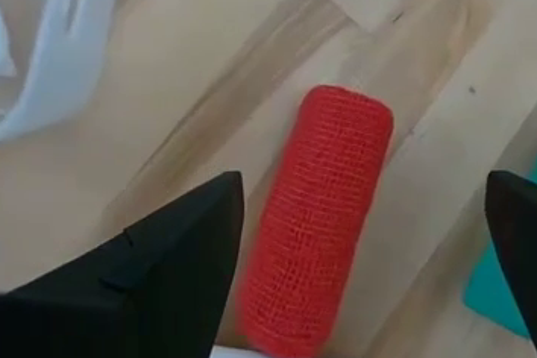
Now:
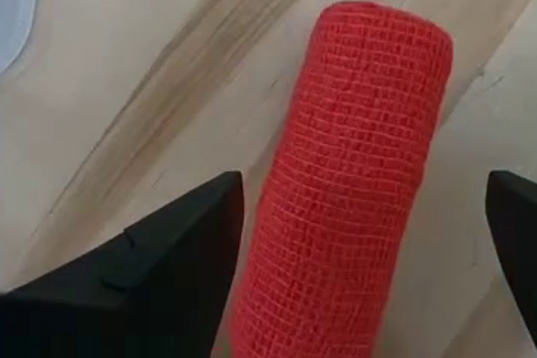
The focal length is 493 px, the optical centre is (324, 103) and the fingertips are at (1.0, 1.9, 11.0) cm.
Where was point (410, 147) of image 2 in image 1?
[365, 182]
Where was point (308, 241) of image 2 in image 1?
[297, 241]
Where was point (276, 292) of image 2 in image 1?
[275, 274]
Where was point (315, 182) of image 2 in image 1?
[303, 202]
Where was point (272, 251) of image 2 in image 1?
[271, 247]
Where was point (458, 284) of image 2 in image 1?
[395, 276]
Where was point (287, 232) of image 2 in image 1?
[282, 235]
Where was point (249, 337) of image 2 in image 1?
[255, 306]
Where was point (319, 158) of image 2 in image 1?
[307, 188]
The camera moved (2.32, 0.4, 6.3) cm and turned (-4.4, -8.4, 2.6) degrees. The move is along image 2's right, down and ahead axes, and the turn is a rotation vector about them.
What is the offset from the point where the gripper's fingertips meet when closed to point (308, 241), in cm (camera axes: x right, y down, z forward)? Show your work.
Match in image 1: (297, 241)
Lens distortion: small
Corrected for the turn = (297, 241) rotated by (4.4, 8.4, -2.6) degrees = (375, 201)
Shift in x = 375 - 308 = 67 px
Pixels from centre = 375 - 324 = 51 px
Depth = (focal length * move right - pixels from centre * move ahead) / shift = (493 * 2.32 - 51 * 6.3) / 67 = (1143.76 - 321.3) / 67 = 822.46 / 67 = 12.3 cm
Right of the camera = (x - centre x) * depth / focal length = (308 - 324) * 12.3 / 493 = -0.4 cm
Down from the camera = (y - centre y) * depth / focal length = (241 - 103) * 12.3 / 493 = 3.4 cm
Offset = (right, down, depth) - fingertips = (-0.4, 3.4, 12.3) - (1.0, 1.9, 11.0) = (-1.4, 1.5, 1.3) cm
Between the fingers? no
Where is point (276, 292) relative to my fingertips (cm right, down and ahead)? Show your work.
Match in image 1: (275, 274)
Lens distortion: small
Corrected for the turn = (275, 274) rotated by (4.4, 8.4, -2.6) degrees = (355, 233)
Shift in x = 355 - 276 = 79 px
Pixels from centre = 355 - 324 = 31 px
Depth = (focal length * move right - pixels from centre * move ahead) / shift = (493 * 2.32 - 31 * 6.3) / 79 = (1143.76 - 195.3) / 79 = 948.46 / 79 = 12.0 cm
Right of the camera = (x - centre x) * depth / focal length = (276 - 324) * 12.0 / 493 = -1.2 cm
Down from the camera = (y - centre y) * depth / focal length = (292 - 103) * 12.0 / 493 = 4.6 cm
Offset = (right, down, depth) - fingertips = (-1.2, 4.6, 12.0) - (1.0, 1.9, 11.0) = (-2.2, 2.7, 1.0) cm
Between the fingers? no
